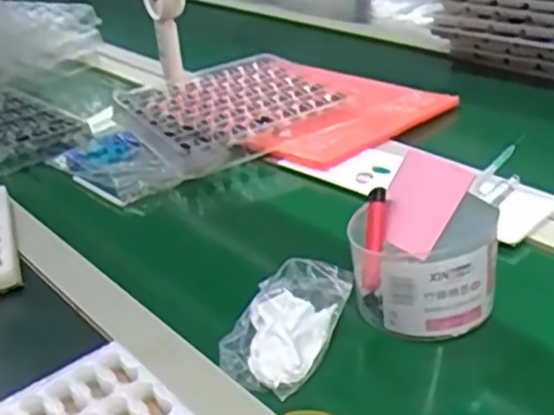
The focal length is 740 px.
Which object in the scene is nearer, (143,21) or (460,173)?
(460,173)

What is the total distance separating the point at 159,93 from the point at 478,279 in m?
0.555

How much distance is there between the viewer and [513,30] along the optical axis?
1.007 m

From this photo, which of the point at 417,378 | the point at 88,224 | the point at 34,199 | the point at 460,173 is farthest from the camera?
the point at 88,224

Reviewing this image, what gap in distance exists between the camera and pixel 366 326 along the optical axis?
60.6cm

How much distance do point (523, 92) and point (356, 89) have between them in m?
0.286

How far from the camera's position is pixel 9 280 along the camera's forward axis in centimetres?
66.1

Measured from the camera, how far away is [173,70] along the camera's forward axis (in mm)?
1030

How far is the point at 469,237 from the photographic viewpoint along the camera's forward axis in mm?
542

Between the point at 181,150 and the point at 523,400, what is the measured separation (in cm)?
44.4

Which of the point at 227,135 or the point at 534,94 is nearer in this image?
the point at 227,135

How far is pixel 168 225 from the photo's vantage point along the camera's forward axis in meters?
1.144

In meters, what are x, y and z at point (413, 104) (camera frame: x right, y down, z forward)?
(0.168, -0.127, 0.912)

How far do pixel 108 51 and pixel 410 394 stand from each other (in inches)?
32.39

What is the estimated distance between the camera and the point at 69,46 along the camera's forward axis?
116.6 cm

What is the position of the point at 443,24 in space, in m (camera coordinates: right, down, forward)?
(0.243, -0.268, 1.083)

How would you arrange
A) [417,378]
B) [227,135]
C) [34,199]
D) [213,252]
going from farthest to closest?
[213,252], [34,199], [227,135], [417,378]

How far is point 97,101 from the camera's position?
1258 millimetres

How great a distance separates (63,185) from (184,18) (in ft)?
0.914

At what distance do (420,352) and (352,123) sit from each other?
346mm

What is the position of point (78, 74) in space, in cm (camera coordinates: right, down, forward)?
(-31.2, -20.8, 116.6)

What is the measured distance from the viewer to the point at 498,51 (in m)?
1.038

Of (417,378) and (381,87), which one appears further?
(381,87)
